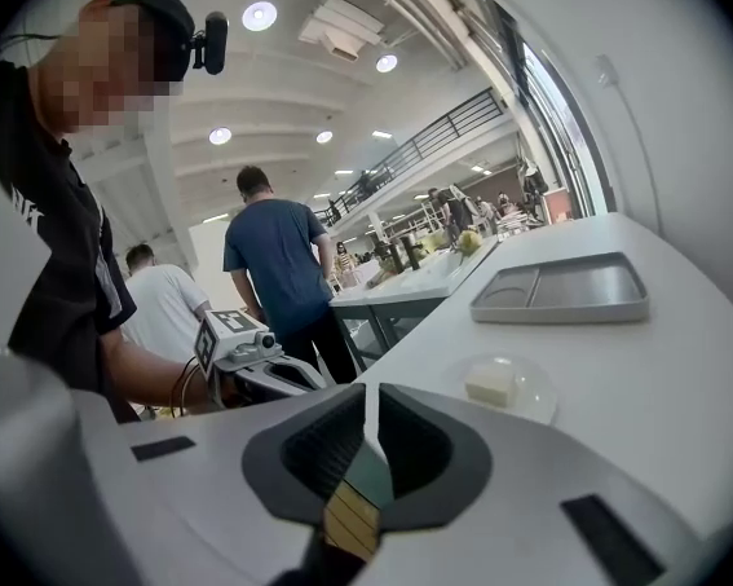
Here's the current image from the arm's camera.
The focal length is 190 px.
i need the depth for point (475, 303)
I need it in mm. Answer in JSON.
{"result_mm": 383}

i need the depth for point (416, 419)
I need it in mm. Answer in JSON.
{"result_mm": 69}

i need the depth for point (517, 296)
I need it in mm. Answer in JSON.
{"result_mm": 330}

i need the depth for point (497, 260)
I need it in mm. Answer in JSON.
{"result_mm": 661}

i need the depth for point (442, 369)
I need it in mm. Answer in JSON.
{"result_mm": 286}

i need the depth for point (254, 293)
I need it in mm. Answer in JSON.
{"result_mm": 1022}

